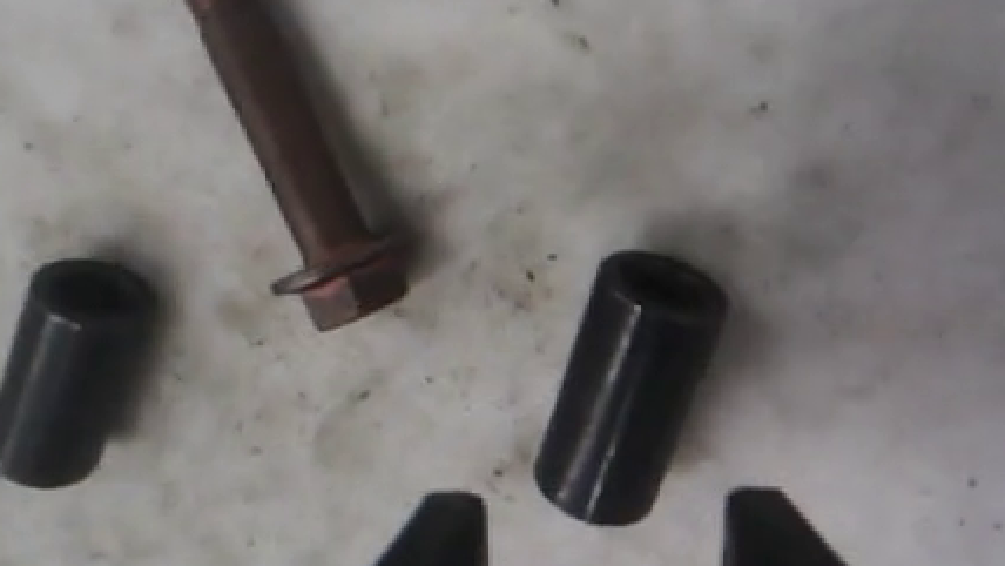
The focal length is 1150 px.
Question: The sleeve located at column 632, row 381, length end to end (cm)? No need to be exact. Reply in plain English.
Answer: The physical length of the sleeve located at column 632, row 381 comes to roughly 4 cm.

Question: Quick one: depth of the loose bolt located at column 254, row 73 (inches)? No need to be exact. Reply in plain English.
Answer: The loose bolt located at column 254, row 73 appears at a camera distance of 6 in.

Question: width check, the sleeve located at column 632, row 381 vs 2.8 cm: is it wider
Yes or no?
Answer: no

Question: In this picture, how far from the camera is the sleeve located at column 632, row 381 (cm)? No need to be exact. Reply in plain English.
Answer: The z-distance from the camera to the sleeve located at column 632, row 381 is 15 cm.

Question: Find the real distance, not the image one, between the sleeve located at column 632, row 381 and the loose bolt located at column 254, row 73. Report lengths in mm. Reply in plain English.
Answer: The Euclidean distance from the sleeve located at column 632, row 381 to the loose bolt located at column 254, row 73 measures 67 mm.

